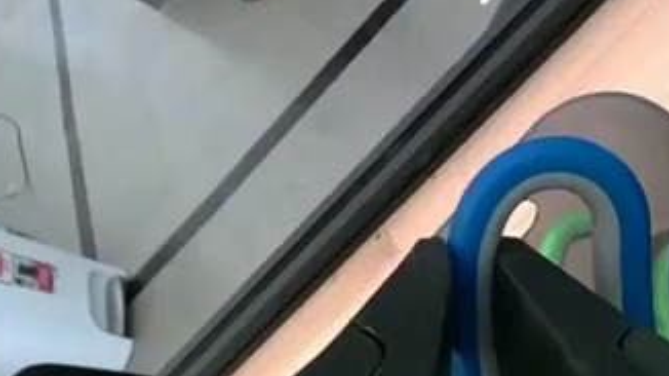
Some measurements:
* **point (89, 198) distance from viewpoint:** 241 centimeters
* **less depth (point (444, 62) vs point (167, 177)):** Point (444, 62)
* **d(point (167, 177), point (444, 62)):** 102 centimeters
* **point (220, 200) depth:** 188 centimeters
